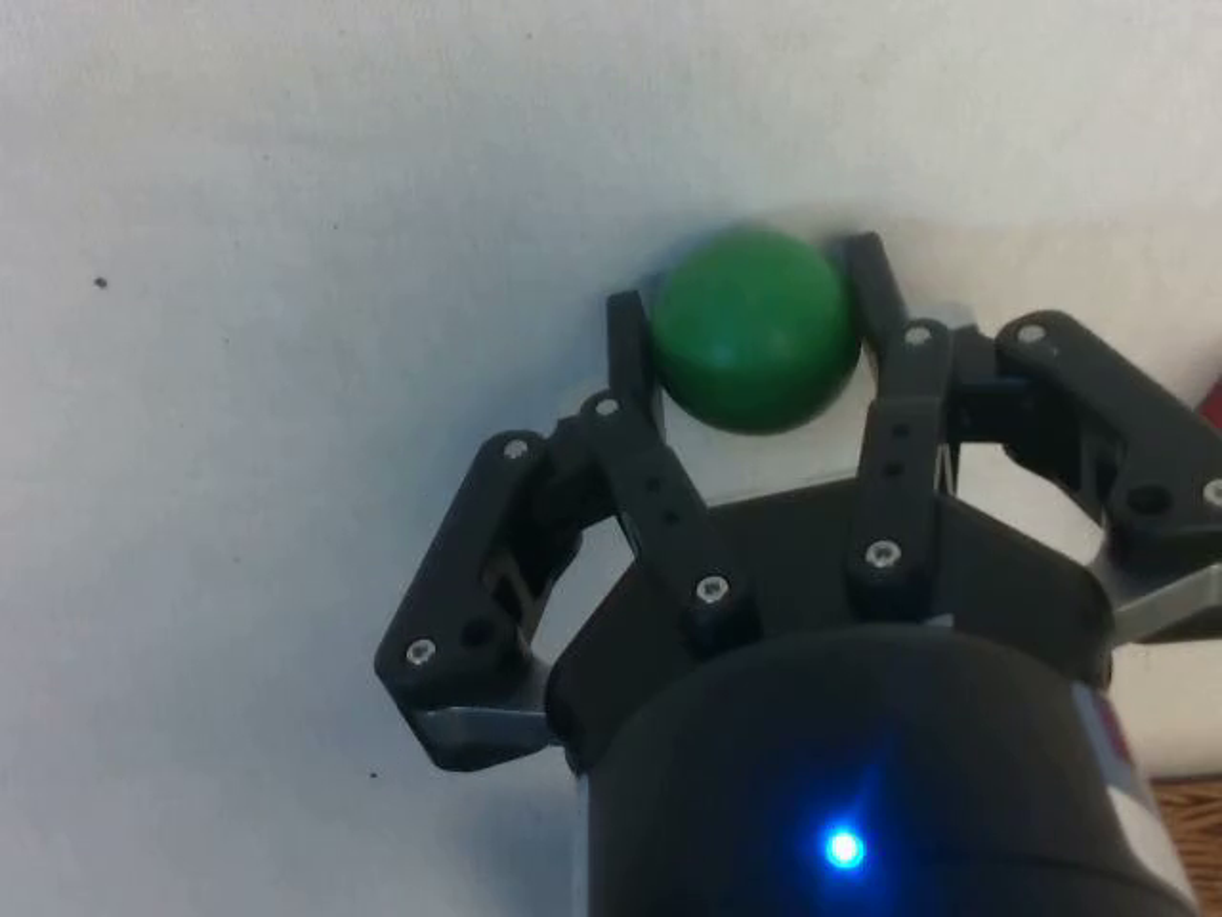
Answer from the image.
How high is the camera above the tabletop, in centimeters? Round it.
The camera is at 23 centimetres.

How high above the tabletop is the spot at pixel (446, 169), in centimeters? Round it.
Its height is 0 centimetres.

